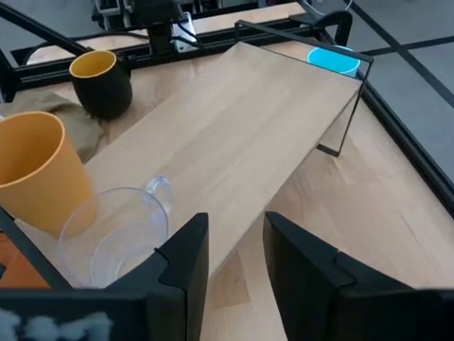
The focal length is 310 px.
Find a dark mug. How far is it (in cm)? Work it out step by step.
Pixel: (100, 72)
Opposite edges: (94, 51), (112, 118)
Size in the image = sqrt((112 - 94)^2 + (118 - 51)^2) = 69 px
Actual size: about 12.8 cm
Distance from the camera = focal length * actual size / size in the image = 310 * 12.8 / 69 = 57.5 cm
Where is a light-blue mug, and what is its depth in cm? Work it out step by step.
Pixel: (340, 62)
Opposite edges: (309, 54), (358, 68)
Size in the image = sqrt((358 - 309)^2 + (68 - 54)^2) = 51 px
Actual size: about 8.5 cm
Distance from the camera = focal length * actual size / size in the image = 310 * 8.5 / 51 = 51.7 cm
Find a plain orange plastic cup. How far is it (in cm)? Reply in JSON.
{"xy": [20, 166], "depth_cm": 26.7}
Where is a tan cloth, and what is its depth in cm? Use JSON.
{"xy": [32, 100], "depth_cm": 64.3}
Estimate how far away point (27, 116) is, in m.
0.255
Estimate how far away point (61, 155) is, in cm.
22.7
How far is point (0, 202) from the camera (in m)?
0.224
